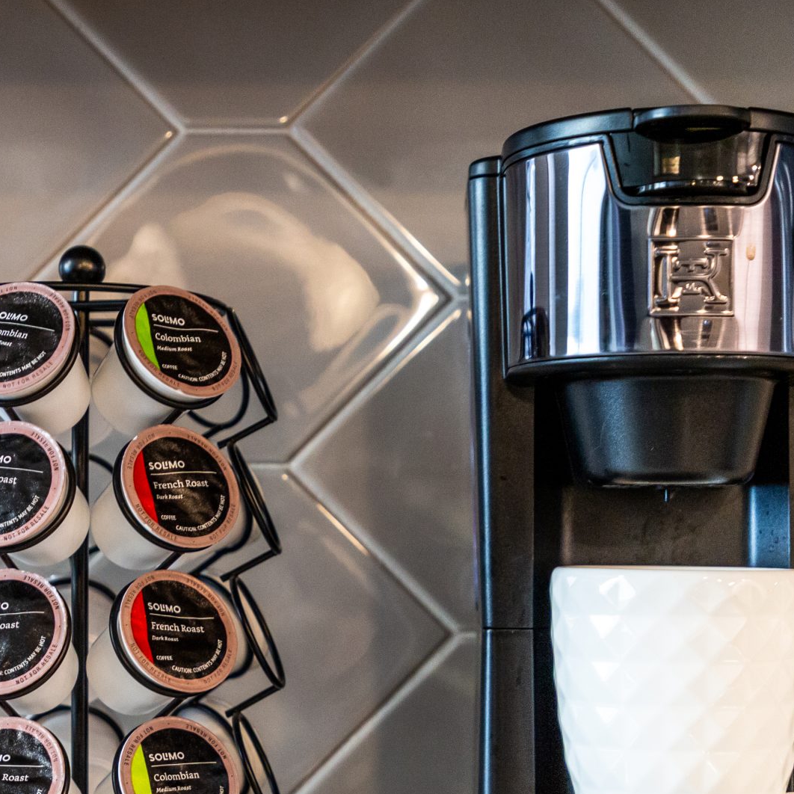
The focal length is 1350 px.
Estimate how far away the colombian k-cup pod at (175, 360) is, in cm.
63.1
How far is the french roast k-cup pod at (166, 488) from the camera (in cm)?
62.4
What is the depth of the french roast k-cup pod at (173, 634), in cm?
62.2
